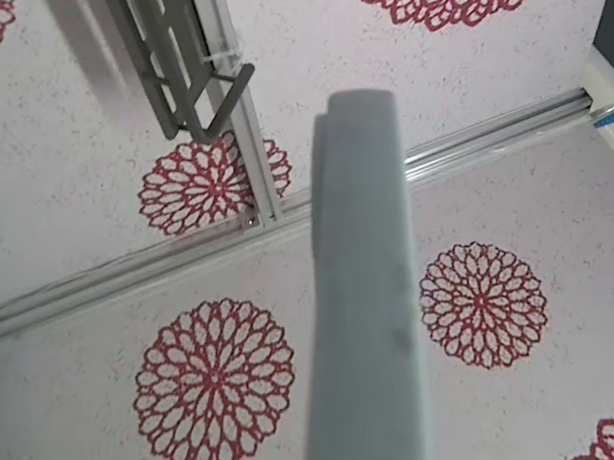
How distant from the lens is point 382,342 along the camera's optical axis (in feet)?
0.238

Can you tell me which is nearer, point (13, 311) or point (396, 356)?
point (396, 356)

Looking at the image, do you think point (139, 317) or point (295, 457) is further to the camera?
point (139, 317)

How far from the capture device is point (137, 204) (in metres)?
0.865

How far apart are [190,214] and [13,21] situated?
0.362 meters

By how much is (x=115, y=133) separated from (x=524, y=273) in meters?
0.560

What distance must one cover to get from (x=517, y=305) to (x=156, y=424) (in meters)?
0.484

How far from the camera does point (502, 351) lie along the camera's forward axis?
0.823 metres

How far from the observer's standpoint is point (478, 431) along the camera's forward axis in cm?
78.2

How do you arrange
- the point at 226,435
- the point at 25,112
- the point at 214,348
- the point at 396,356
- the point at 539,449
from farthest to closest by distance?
the point at 214,348
the point at 226,435
the point at 539,449
the point at 25,112
the point at 396,356

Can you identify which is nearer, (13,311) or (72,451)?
(72,451)

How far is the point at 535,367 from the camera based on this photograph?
806mm

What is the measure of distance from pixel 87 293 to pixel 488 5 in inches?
25.77

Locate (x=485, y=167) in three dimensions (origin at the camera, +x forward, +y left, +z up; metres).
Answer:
(0.967, -0.278, 0.094)

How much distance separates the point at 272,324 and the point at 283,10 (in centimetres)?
40.1

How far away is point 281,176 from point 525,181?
1.218ft

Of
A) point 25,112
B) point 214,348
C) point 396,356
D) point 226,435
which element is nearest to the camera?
point 396,356

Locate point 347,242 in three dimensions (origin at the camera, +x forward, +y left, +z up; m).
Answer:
(0.080, -0.005, -0.001)

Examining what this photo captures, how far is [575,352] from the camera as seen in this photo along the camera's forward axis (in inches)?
31.80

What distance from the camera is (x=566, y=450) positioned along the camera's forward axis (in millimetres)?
754

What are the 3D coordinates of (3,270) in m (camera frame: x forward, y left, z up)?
(0.883, 0.393, -0.042)

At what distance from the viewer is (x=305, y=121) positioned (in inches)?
32.84

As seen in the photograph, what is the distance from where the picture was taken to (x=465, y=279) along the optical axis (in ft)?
2.884
